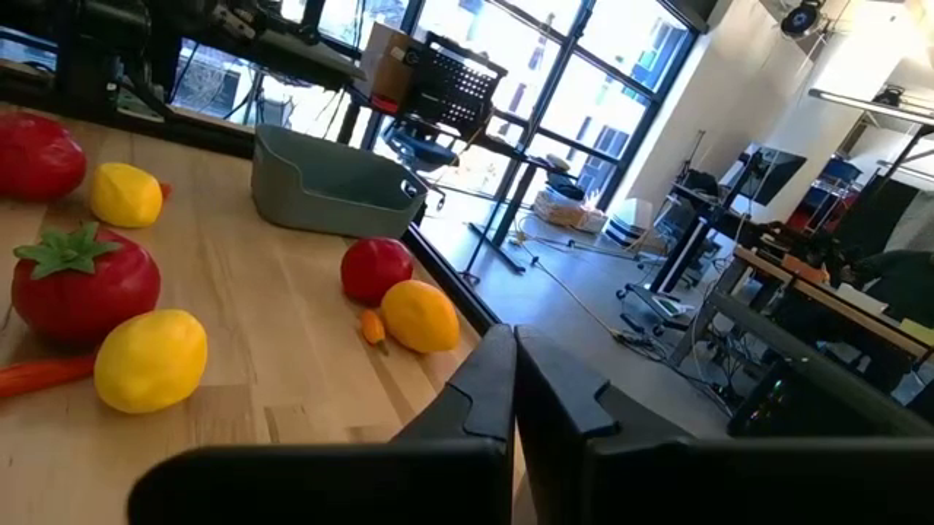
Turn the photo upside down with a half-turn. Is the topmost tomato seen at (377, 257) then to the right or left of the lemon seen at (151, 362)?
left
Compared with the topmost tomato seen at (377, 257), which side edge of the frame is the lemon farther from, left or right?
right
Treating the picture as a map oriented with north at the top, which is further south: the topmost tomato seen at (377, 257) or the lemon?
the lemon
If this scene were split into depth-ordered layers for compositing, would the layer for the lemon sit above the layer for the topmost tomato seen at (377, 257)?
yes
